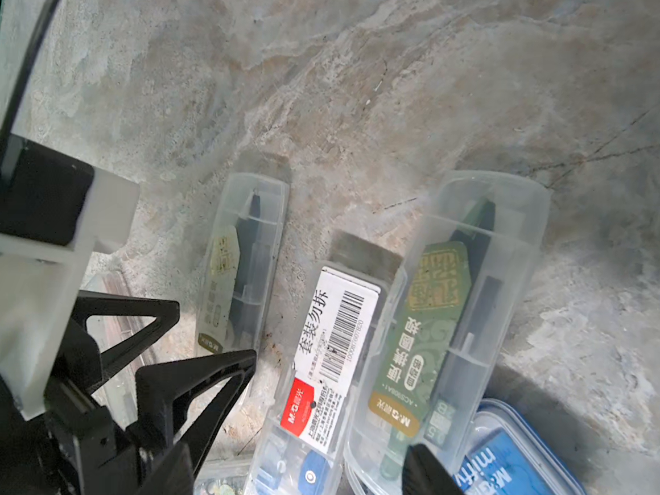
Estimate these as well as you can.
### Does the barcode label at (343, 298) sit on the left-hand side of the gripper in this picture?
No.

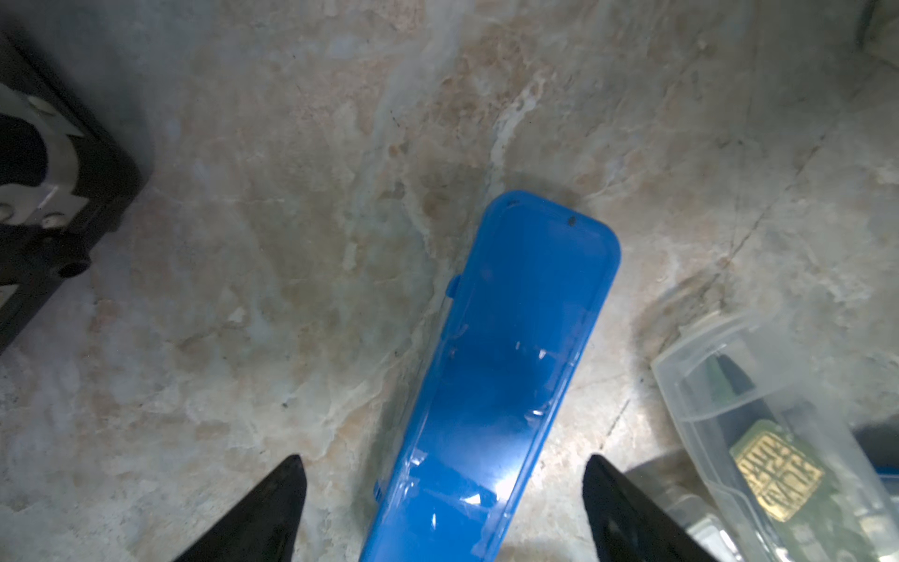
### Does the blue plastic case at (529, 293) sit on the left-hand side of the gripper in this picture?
No.

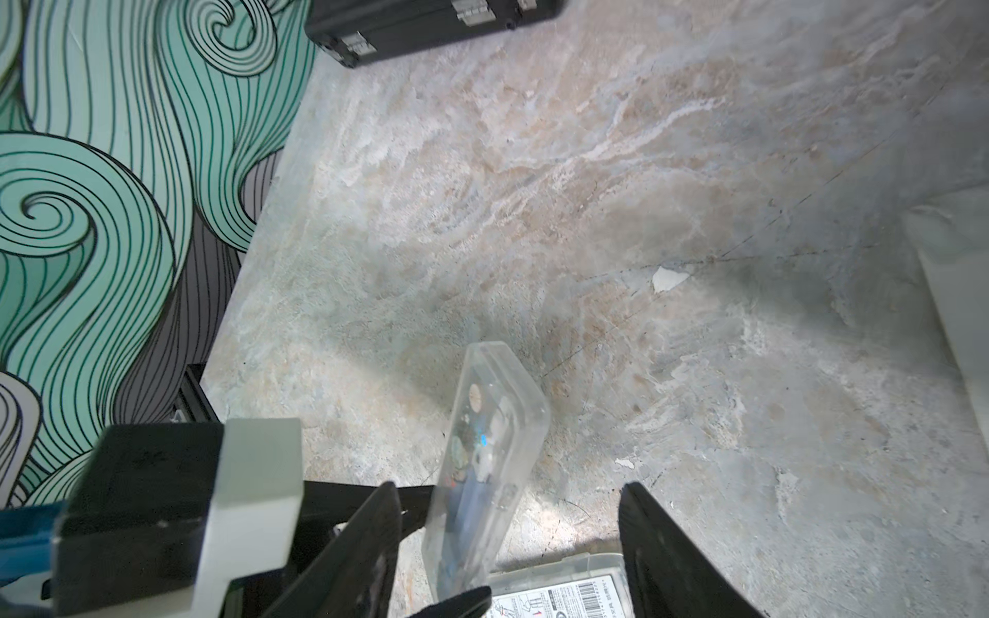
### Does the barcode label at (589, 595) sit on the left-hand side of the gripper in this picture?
No.

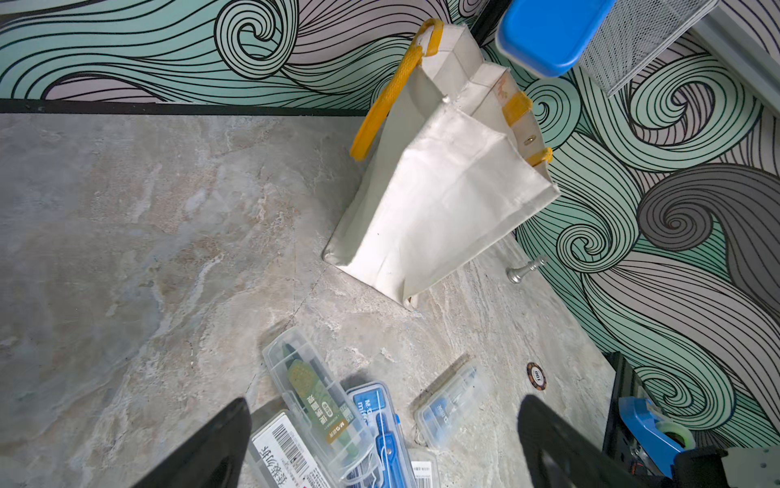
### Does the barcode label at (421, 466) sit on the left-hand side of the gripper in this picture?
No.

